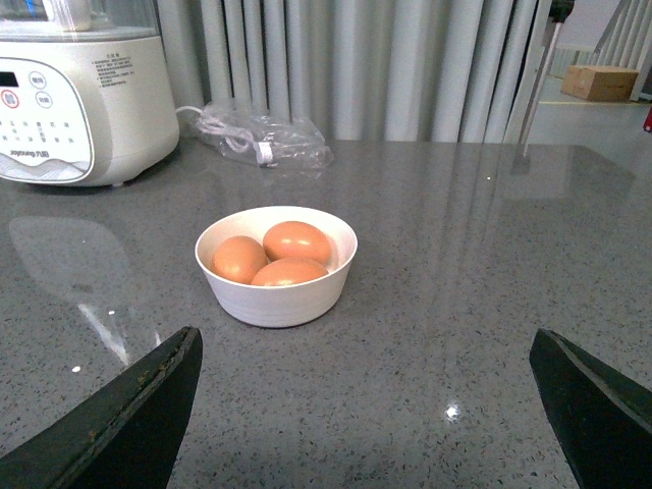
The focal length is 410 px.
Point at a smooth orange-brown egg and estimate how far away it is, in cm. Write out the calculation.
Position in the image: (290, 238)
Opposite edges: (263, 238), (329, 245)
Span in pixels = sqrt((329 - 263)^2 + (245 - 238)^2) = 66 px
Actual span ≈ 5.4 cm
Depth = focal length * actual span / span in pixels = 410 * 5.4 / 66 = 33.5 cm
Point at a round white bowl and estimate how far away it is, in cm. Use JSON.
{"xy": [283, 306], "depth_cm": 26.5}
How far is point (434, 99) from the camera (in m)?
0.696
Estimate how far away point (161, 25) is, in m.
0.622
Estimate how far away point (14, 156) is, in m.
0.448
